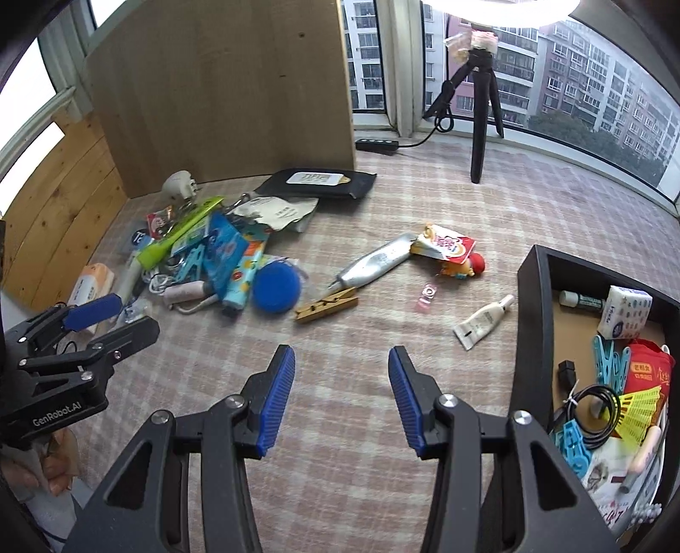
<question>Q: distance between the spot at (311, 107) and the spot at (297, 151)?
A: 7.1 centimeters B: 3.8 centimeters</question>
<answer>A</answer>
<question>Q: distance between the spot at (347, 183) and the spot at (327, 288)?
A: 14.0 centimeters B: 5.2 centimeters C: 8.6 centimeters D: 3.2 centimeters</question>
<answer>A</answer>
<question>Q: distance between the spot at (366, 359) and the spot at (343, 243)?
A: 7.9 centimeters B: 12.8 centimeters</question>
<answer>B</answer>
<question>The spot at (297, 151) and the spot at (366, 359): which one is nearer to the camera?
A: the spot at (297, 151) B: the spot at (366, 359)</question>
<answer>B</answer>
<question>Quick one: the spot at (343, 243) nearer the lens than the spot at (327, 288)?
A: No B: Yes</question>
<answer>A</answer>
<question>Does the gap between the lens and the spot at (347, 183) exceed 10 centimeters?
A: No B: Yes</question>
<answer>B</answer>
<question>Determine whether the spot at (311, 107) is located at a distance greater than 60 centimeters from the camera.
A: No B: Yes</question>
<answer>A</answer>
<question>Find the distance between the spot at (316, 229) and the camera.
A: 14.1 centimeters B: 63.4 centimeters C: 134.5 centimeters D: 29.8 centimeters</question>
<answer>D</answer>
